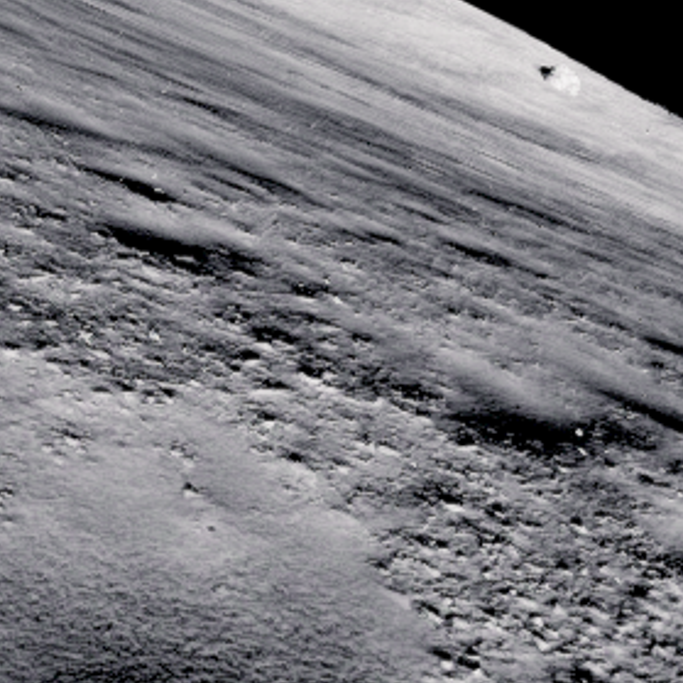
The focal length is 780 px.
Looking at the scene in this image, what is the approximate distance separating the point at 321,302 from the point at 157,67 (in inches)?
311

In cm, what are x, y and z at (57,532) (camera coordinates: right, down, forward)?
(-72, 47, 210)

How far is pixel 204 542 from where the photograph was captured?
7.51 feet

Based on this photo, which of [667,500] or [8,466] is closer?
[8,466]

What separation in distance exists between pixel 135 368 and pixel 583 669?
184 cm

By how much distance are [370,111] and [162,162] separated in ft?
46.9

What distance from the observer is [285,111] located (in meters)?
12.3

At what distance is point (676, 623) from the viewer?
114 inches

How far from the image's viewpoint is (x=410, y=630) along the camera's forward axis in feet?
7.52

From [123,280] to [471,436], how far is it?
1.78 metres

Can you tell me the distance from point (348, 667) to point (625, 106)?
8184 cm

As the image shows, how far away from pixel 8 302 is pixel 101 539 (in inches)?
52.6

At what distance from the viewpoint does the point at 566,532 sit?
3.19m

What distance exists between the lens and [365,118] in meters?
17.0

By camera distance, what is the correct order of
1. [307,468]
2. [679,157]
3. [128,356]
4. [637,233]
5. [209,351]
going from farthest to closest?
1. [679,157]
2. [637,233]
3. [209,351]
4. [128,356]
5. [307,468]

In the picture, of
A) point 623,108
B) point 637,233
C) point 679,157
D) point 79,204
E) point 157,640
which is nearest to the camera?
point 157,640

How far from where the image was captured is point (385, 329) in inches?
180

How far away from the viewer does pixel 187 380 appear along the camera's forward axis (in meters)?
3.09

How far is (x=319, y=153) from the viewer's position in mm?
9736

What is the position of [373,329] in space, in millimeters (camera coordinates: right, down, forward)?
(192, -90, 4485)

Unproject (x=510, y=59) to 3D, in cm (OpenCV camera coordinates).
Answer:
(1573, -2625, 6946)

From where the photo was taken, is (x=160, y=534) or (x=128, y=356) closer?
(x=160, y=534)

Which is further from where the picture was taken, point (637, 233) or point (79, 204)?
point (637, 233)
